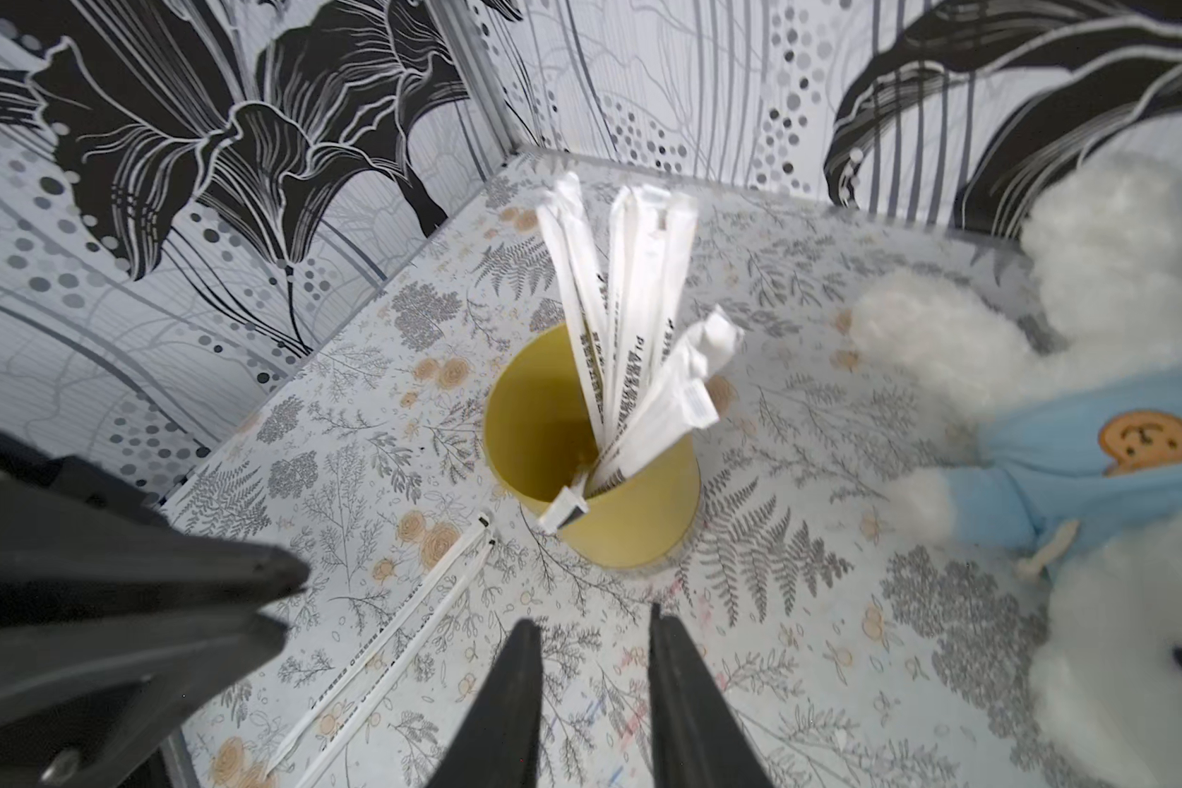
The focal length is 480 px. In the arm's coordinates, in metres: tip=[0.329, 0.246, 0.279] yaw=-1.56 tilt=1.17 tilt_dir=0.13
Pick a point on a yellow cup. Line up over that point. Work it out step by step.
Yellow cup: pixel (630, 527)
Where the gripper would land: (716, 744)
Offset right in the picture ≈ -0.024 m
Offset up in the picture ≈ 0.084 m
Picture right, in the arm's axes = (cos(yaw), sin(yaw)) = (cos(-1.56), sin(-1.56)) = (0.011, -1.000)
Picture up, in the arm's axes = (-sin(yaw), cos(yaw)) = (1.000, 0.011)
Move = offset right * picture right + offset up * picture up = -0.024 * (0.011, -1.000) + 0.084 * (1.000, 0.011) = (0.084, 0.025) m
Goal = tip + move = (0.329, 0.246) + (0.084, 0.025) = (0.413, 0.271) m
Length of the move = sqrt(0.084^2 + 0.025^2) = 0.088 m
Lined up to begin with (within 0.02 m)? 0.088 >= 0.02, so no
